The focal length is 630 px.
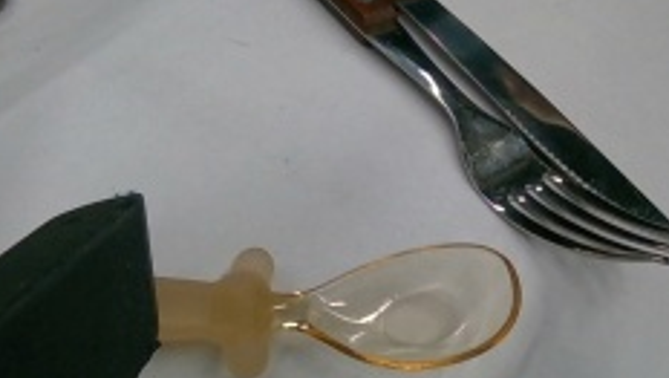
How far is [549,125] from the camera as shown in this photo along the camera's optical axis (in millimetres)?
170

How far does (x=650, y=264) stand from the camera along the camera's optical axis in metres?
0.15

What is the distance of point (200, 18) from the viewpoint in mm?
193

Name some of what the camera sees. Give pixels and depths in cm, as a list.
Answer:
- amber spoon [410, 310]: 13.9 cm

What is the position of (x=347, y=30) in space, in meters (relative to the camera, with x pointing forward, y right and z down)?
(0.195, 0.005, -0.049)

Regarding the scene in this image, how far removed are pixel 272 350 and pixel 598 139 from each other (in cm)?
10.9

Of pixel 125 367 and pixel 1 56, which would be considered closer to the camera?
pixel 125 367

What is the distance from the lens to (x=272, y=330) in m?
0.13

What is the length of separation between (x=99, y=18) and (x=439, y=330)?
13.4 cm

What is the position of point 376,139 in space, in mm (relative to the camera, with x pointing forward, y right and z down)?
(170, 12, -13)

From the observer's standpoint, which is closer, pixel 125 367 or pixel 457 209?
pixel 125 367

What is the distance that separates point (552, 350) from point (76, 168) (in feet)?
0.40

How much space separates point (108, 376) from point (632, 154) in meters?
0.15

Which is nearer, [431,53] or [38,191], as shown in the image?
[38,191]

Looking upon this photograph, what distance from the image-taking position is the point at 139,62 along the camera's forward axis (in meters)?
0.18

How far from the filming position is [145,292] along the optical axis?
8.7 cm

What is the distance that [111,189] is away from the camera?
0.512ft

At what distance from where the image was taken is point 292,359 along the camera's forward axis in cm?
13.3
